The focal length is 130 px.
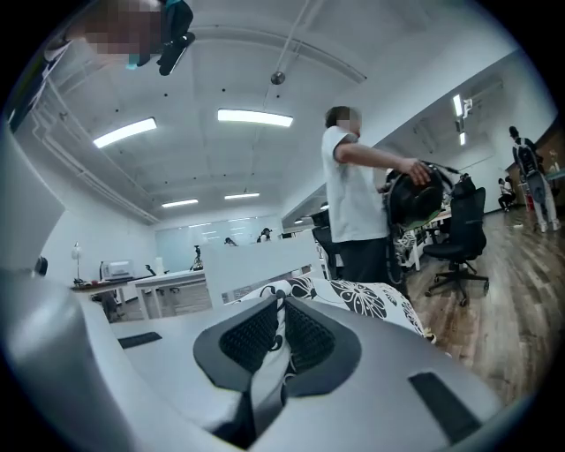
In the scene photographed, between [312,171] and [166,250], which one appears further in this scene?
[166,250]

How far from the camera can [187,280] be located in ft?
2.855

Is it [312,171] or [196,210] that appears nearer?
[312,171]

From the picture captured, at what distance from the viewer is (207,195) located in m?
5.166

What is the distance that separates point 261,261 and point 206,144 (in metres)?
3.854

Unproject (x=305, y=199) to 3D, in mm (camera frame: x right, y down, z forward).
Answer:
(785, -1012, 4180)

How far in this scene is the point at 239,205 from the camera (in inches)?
218.11

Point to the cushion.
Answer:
(372, 297)

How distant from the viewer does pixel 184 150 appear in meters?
2.705

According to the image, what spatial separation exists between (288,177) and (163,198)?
5100 mm

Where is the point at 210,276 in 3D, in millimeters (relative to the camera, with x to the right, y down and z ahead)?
(-148, 97, 251)

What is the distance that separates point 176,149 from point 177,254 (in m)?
3.724

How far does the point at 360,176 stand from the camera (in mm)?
561

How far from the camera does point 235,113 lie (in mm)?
1527

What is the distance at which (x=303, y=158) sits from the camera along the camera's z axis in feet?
12.426

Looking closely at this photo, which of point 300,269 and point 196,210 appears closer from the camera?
point 300,269

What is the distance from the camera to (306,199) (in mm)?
4178

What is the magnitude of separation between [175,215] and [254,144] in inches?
165.43
